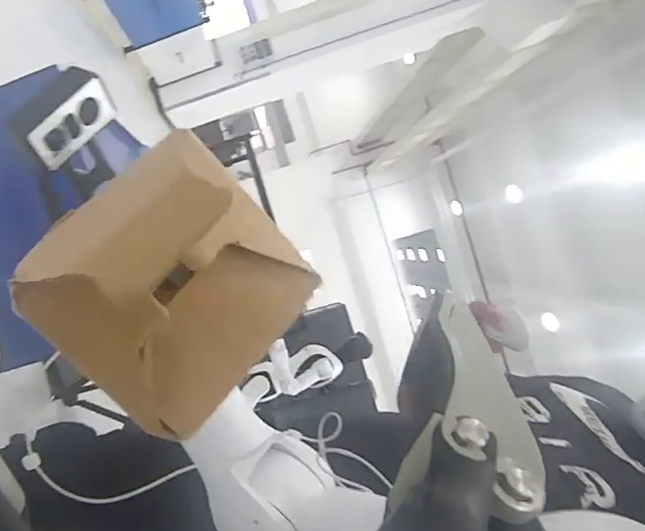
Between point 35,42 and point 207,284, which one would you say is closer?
point 207,284

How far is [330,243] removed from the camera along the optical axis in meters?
7.65

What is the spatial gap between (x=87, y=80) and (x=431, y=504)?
30.0 centimetres

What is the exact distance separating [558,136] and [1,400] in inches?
251.44

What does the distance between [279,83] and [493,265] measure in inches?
151.52

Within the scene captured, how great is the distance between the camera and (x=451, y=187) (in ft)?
25.72

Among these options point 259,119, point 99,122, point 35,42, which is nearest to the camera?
point 99,122

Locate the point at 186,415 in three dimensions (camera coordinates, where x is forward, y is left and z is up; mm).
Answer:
(148, 43, -48)

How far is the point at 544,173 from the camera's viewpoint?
6472 millimetres

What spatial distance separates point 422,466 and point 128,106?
539.2 centimetres

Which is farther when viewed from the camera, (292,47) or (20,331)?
(292,47)

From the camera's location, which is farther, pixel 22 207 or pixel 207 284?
pixel 22 207

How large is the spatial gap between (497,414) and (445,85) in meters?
7.81

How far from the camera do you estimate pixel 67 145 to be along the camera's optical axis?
28.0cm

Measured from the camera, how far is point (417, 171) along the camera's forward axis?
26.195ft

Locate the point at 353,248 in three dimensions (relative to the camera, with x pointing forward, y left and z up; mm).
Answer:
(7672, -448, 259)

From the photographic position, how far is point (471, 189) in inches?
297.21

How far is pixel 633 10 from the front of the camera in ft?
17.61

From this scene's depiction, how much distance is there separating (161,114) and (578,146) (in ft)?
16.45

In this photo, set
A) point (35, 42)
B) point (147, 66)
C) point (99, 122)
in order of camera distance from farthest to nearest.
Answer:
1. point (147, 66)
2. point (35, 42)
3. point (99, 122)

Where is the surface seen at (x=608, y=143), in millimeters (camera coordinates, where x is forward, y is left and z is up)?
(5711, -2927, 1271)

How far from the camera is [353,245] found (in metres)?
7.68

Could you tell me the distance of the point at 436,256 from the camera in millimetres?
7636
